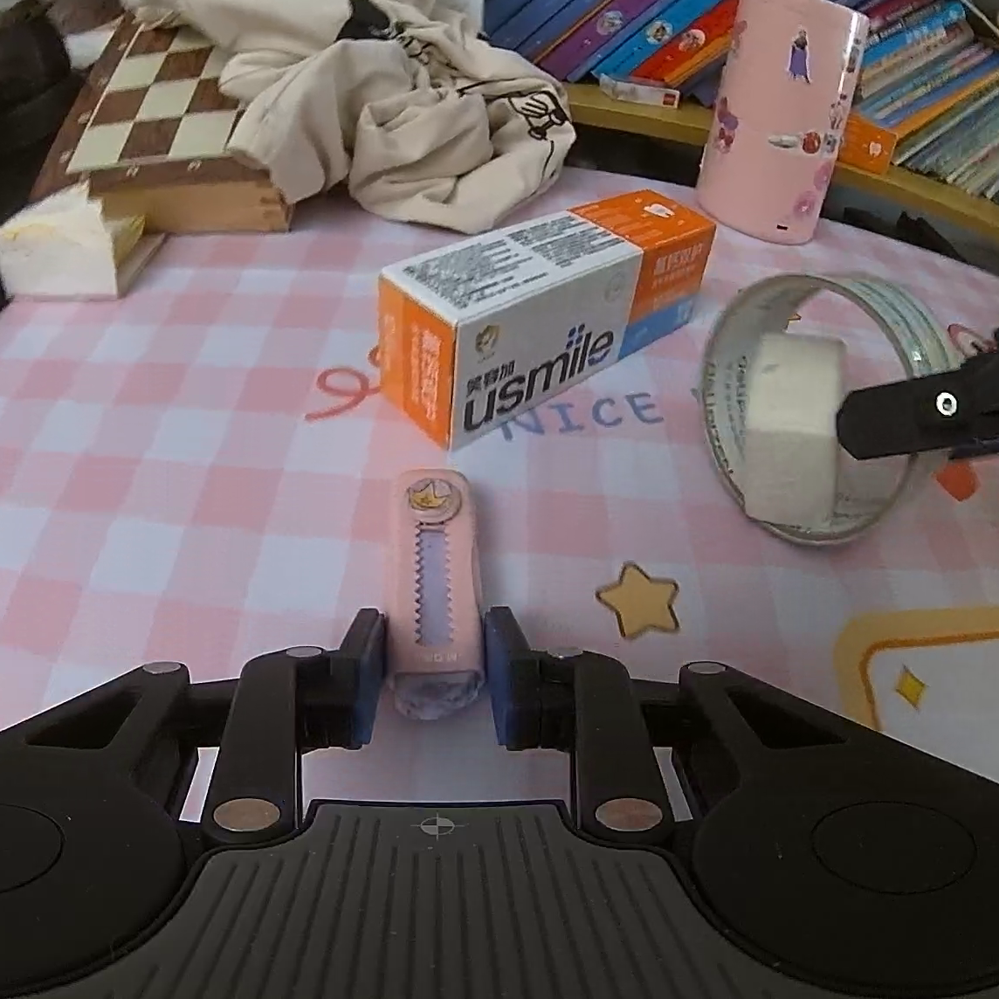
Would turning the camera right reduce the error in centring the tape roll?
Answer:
Yes.
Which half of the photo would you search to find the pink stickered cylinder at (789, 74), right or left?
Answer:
Right.
